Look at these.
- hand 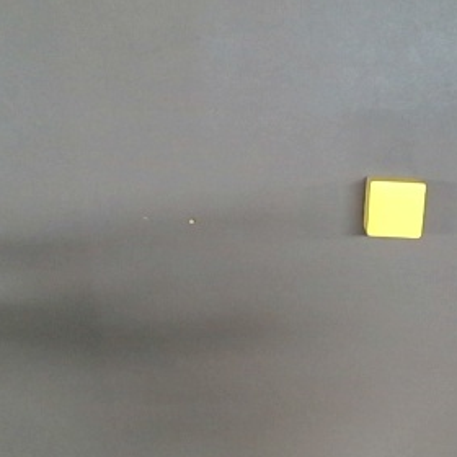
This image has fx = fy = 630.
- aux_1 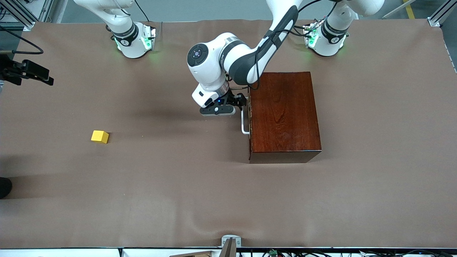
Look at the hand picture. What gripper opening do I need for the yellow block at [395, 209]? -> Approx. 55 mm.
